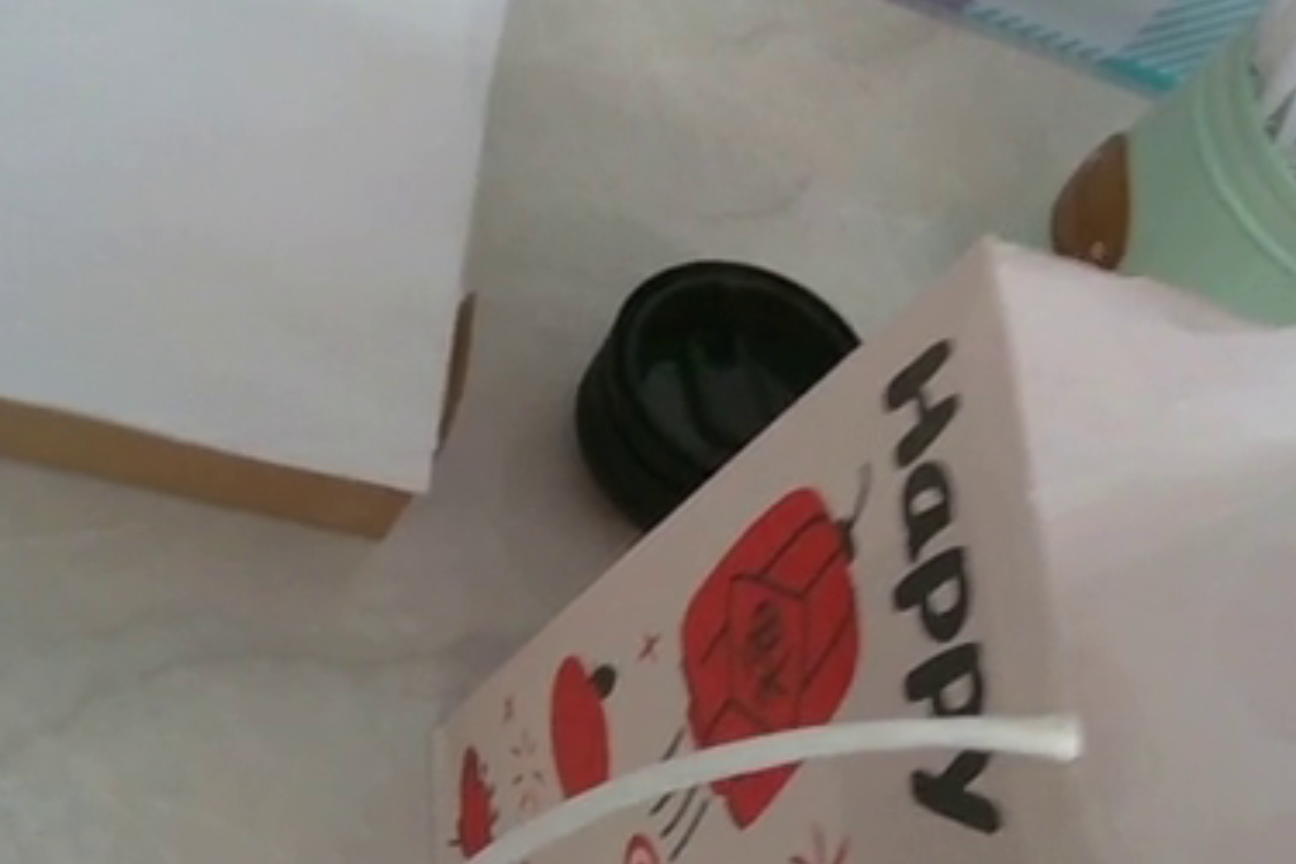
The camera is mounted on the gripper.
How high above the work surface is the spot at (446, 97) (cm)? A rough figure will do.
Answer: 6
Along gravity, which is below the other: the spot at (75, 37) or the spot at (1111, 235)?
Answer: spot at (75, 37)
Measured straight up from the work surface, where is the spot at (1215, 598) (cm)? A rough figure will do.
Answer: 21
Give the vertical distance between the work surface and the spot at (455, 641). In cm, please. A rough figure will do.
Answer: 0
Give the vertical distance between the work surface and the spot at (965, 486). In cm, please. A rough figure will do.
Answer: 25
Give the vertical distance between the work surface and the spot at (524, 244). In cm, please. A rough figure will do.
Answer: 0
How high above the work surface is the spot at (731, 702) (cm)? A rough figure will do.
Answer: 18
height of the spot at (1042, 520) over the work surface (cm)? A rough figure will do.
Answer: 26
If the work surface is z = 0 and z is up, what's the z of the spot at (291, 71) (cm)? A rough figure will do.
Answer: 6
